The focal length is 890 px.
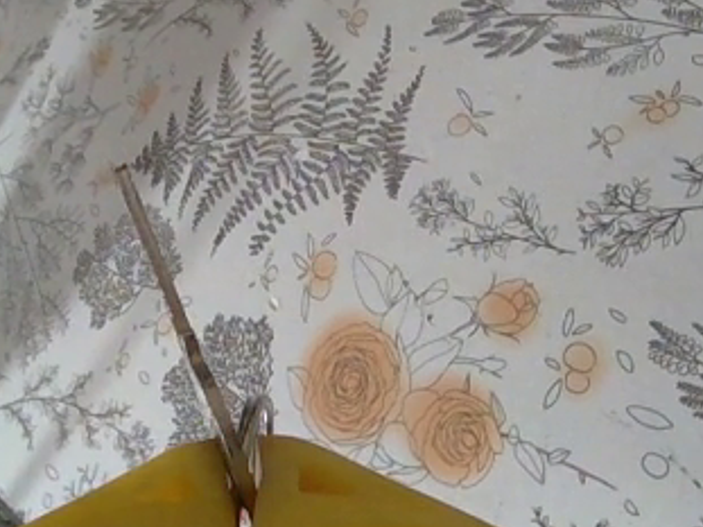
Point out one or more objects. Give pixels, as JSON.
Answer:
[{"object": "key", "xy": [177, 301]}]

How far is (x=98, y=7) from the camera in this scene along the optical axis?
473 mm

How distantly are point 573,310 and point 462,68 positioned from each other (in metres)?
0.094

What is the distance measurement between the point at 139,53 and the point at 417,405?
0.248m

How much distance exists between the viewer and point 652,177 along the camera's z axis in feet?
0.825

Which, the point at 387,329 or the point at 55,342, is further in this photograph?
the point at 55,342

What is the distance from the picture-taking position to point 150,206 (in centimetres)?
38.6

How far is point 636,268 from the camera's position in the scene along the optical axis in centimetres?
24.7

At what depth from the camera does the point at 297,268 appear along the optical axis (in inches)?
12.62

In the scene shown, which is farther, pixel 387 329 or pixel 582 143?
pixel 387 329

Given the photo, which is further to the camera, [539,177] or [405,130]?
[405,130]

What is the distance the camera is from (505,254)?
10.69 inches

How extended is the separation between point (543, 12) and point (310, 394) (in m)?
0.146

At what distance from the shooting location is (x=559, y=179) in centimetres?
26.8

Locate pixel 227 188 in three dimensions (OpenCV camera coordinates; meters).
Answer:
(-0.051, -0.030, 0.358)

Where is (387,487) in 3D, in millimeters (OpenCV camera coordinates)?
(3, 20, 83)

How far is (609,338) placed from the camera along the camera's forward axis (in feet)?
0.807

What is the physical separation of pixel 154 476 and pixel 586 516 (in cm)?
17.6
